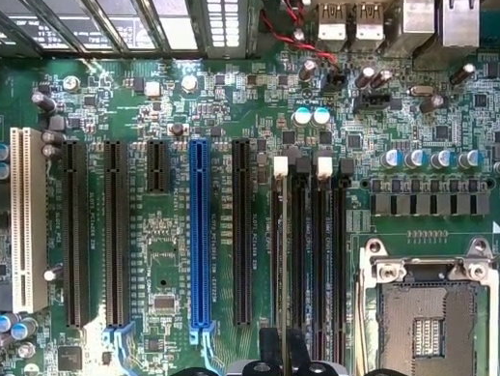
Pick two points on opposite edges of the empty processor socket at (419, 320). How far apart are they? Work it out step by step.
Physical size ≈ 7.6 cm
Edge pixels: (356, 321), (499, 320)
Size in the image = √((499 − 356)² + (321 − 320)²) = 143 px
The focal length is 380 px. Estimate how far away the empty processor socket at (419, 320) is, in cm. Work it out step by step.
Depth = focal length × physical size ÷ size in the image = 380 × 7.6 ÷ 143 = 20.2 cm
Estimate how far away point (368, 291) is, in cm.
19.4
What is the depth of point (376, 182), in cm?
19.4
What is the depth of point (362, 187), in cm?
19.4
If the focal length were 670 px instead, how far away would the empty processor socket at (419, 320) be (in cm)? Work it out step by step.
Depth = focal length × physical size ÷ size in the image = 670 × 7.6 ÷ 143 = 35.6 cm
